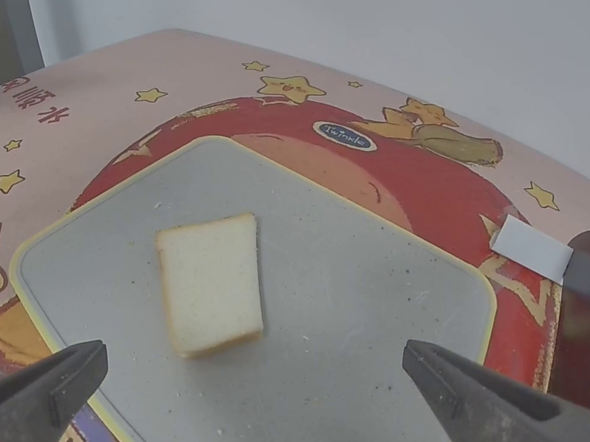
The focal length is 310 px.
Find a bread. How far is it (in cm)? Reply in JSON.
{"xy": [208, 262], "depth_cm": 17.6}
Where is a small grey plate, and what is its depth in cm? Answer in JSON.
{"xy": [317, 407], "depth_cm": 12.6}
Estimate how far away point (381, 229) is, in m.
0.209
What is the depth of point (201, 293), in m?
0.163
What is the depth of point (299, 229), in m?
0.205
